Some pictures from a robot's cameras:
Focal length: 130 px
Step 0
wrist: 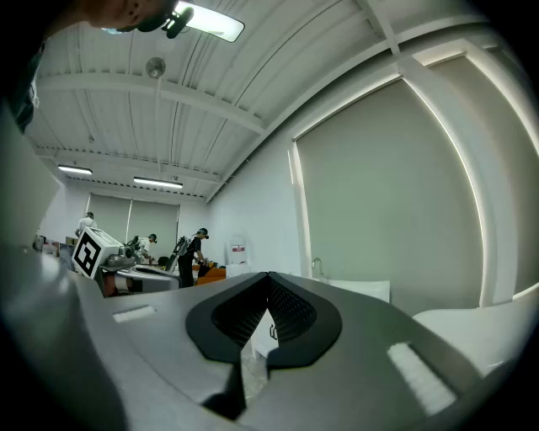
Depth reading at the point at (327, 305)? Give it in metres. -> 0.06 m.
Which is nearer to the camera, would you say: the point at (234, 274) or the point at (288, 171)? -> The point at (288, 171).
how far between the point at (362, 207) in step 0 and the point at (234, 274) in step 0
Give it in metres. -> 1.78 m.
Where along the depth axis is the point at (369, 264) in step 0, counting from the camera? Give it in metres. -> 0.83 m.
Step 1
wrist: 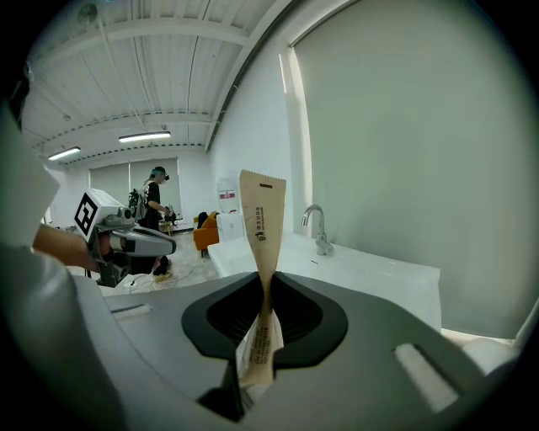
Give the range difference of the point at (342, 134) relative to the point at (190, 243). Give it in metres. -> -2.19 m.
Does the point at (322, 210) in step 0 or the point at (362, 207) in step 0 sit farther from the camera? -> The point at (322, 210) in step 0.
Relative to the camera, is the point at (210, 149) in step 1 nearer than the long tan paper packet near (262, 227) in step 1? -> No.
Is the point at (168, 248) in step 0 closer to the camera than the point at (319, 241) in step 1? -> No.
